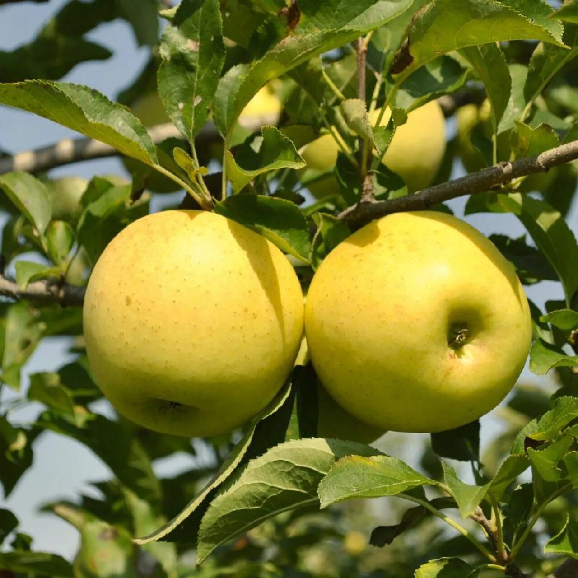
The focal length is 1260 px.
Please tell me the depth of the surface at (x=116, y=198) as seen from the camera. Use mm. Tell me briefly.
I'd estimate 543 mm.
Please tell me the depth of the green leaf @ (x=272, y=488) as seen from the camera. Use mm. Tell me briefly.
I'd estimate 418 mm.
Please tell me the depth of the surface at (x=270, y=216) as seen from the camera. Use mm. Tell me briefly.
I'd estimate 444 mm.
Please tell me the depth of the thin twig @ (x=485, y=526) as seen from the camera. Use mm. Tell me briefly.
I'd estimate 445 mm.
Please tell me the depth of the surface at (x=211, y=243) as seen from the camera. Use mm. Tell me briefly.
I'd estimate 418 mm.
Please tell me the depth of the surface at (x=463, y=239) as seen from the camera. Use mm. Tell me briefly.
I'd estimate 428 mm.
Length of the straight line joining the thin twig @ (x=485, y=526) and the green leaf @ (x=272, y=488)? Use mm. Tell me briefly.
I'd say 82 mm.
